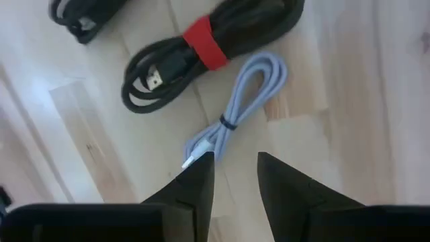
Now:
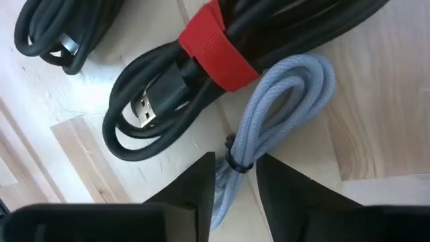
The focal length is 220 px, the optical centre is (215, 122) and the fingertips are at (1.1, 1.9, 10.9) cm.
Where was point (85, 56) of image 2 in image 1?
[97, 31]
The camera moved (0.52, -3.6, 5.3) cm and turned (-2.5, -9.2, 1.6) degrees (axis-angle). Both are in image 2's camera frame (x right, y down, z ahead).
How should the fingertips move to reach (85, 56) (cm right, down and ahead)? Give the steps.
Match in image 1: (97, 31)
Lens distortion: small
Corrected for the turn = (97, 31) rotated by (2.5, 9.2, -1.6) degrees = (135, 29)
Shift in x = 135 − 85 = 50 px
Pixels from centre = 135 − 215 = -80 px
Depth = (focal length × move right − pixels from centre × move ahead) ÷ shift = (220 × 0.52 − (-80) × 5.3) ÷ 50 = (114.4 − (-424)) ÷ 50 = 538.4 ÷ 50 = 10.8 cm
Right of the camera = (x − centre x) × depth ÷ focal length = (85 − 215) × 10.8 ÷ 220 = -6.4 cm
Down from the camera = (y − centre y) × depth ÷ focal length = (56 − 122) × 10.8 ÷ 220 = -3.2 cm
Offset = (right, down, depth) − fingertips = (-6.4, -3.2, 10.8) − (1.1, 1.9, 10.9) = (-7.5, -5.1, -0.1) cm
Would the fingertips close on that exact spot? no
